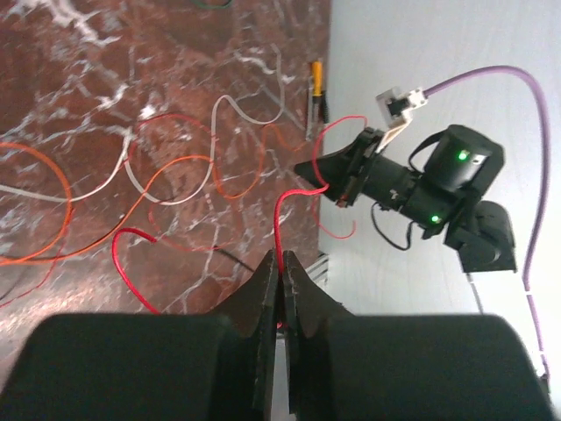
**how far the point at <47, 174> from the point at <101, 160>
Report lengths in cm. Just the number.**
5.4

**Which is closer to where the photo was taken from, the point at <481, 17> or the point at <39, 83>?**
point at <39, 83>

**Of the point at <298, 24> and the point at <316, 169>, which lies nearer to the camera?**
point at <316, 169>

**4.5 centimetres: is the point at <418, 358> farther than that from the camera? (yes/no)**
No.

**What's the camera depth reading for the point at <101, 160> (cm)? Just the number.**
35.2

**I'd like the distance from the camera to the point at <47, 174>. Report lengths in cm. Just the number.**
30.9

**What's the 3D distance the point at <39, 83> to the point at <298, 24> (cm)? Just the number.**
51.0

